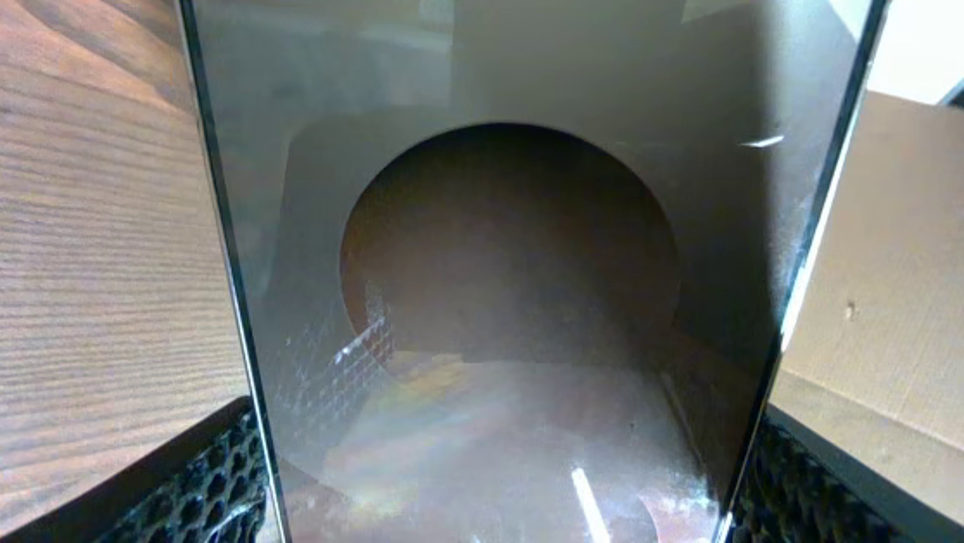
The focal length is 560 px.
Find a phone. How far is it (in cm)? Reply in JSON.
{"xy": [529, 108], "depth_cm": 7.3}
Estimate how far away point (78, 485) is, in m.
0.263
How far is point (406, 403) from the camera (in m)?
0.092
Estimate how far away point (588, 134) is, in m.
0.074
